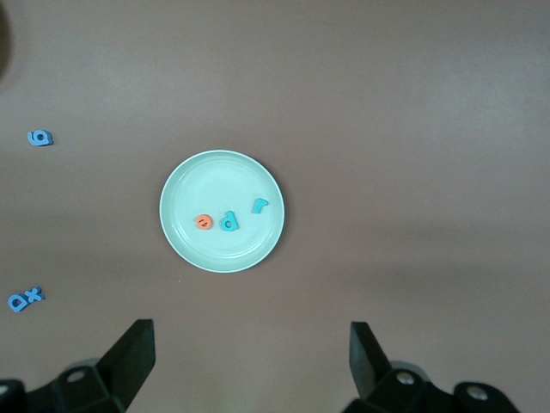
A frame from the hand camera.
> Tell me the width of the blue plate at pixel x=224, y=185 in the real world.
198 millimeters
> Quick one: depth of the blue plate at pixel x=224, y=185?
539 millimeters
